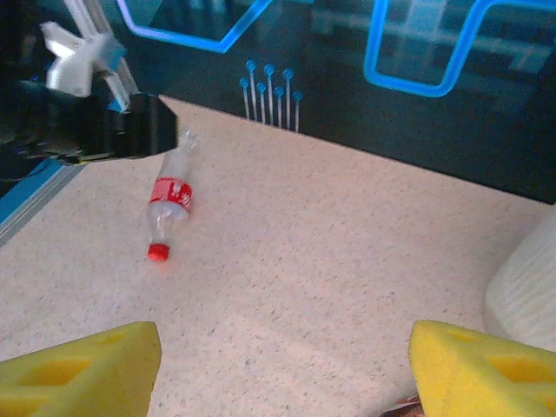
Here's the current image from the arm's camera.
Is the point at 96,155 further away from the camera than the point at 334,326?
a: Yes b: No
Answer:
b: No
Can you tell how far the point at 150,274 is from the camera?
a: 0.14 m b: 0.27 m c: 0.52 m d: 0.07 m
Answer:
c: 0.52 m
How long would a straight line from the point at 89,310 to the point at 150,274 be?
a: 0.05 m b: 0.10 m
Answer:
b: 0.10 m
Depth estimate for the point at 376,153, please.
a: 0.29 m b: 1.38 m c: 0.63 m d: 3.01 m
Answer:
c: 0.63 m
Taking the point at 476,340 as the closer one, how much farther is the point at 36,287?
a: 0.94 m b: 0.44 m c: 0.20 m d: 0.09 m
Answer:
b: 0.44 m
